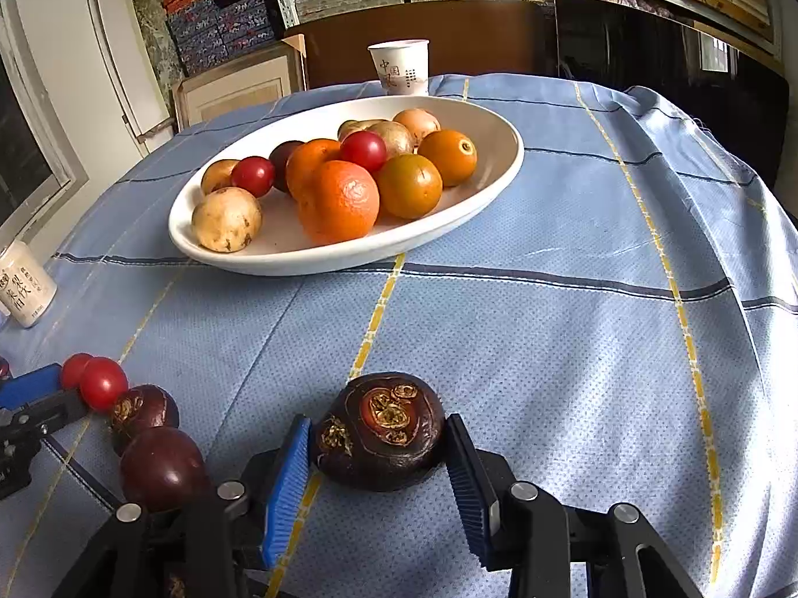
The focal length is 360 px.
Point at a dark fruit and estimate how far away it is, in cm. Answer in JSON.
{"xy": [378, 439], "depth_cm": 10.8}
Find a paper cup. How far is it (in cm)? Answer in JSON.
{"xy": [401, 62], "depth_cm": 32.0}
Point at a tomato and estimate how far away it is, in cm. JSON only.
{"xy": [102, 384], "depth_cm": 14.6}
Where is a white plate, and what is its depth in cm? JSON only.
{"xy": [487, 128], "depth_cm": 22.9}
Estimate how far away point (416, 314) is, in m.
0.165
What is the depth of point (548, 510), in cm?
6.5
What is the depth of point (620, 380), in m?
0.125
